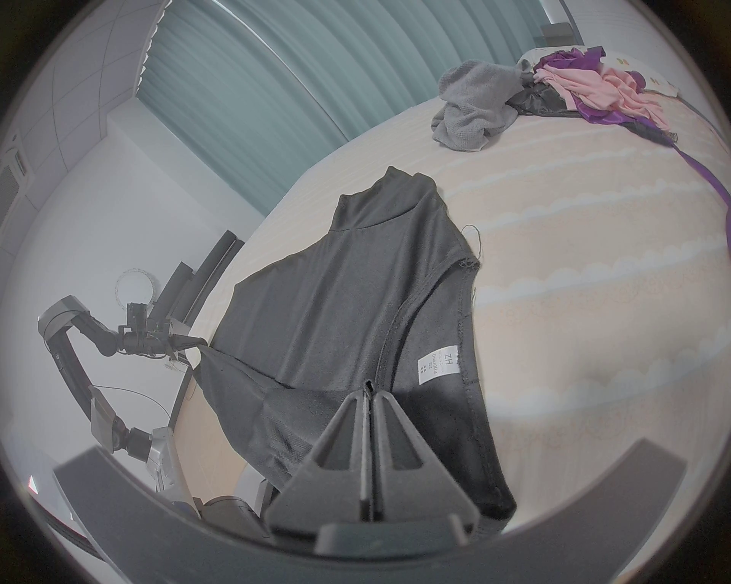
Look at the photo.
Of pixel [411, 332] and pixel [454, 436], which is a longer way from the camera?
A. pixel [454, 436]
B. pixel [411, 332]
B
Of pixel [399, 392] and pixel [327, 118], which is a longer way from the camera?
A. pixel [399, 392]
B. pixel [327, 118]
B
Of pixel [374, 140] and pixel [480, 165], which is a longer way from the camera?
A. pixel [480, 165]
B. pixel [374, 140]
B
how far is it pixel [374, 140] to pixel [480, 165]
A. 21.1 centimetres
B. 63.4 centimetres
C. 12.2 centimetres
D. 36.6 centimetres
B
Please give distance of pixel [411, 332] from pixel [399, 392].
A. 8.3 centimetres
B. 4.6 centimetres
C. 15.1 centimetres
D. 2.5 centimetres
B
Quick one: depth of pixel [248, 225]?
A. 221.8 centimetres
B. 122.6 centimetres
A
